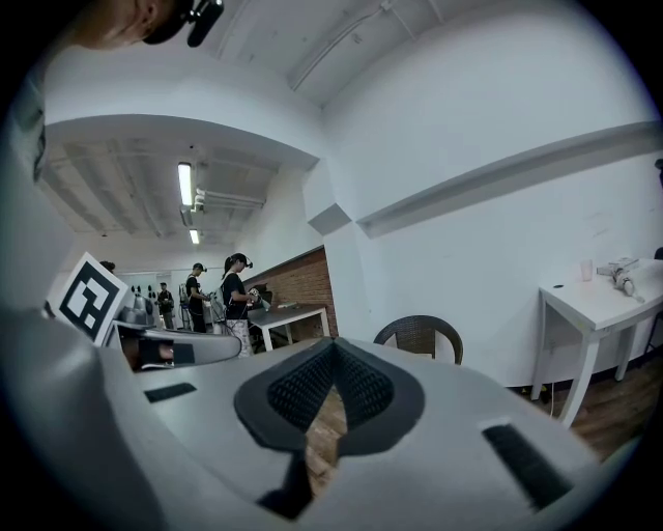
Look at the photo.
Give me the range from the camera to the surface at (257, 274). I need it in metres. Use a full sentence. The depth of the surface at (257, 274) is 3.447 metres.
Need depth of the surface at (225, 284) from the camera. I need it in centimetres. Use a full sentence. Along the camera's viewing axis, the surface at (225, 284) is 156.8 centimetres out.
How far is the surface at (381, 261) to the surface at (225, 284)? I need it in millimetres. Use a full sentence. The segment joining the surface at (381, 261) and the surface at (225, 284) has a length of 1689 millimetres.
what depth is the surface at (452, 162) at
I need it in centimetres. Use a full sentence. The distance from the camera to the surface at (452, 162) is 68.6 centimetres.
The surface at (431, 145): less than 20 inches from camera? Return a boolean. false
